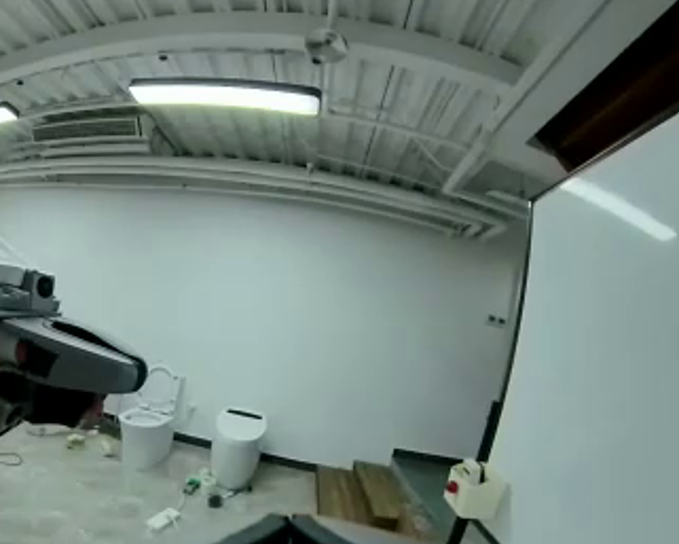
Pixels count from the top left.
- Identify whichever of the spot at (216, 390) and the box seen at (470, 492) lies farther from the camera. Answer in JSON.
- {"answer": "spot at (216, 390)"}
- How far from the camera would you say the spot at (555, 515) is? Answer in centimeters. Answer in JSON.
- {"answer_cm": 44.2}
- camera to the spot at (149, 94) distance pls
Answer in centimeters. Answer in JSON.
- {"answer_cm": 175.1}
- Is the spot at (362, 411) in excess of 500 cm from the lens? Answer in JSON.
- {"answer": false}
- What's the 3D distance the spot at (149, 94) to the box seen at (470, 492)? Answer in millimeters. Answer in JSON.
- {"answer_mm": 2480}
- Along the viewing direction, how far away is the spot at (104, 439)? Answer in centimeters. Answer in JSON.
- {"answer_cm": 200.3}
